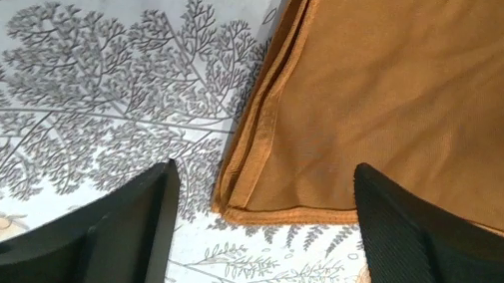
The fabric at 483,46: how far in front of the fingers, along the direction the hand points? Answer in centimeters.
7.3 cm forward.
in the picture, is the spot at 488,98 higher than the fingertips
Yes.
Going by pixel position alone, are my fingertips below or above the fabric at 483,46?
Below.
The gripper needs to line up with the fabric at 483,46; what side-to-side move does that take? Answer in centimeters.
10.4 cm right.
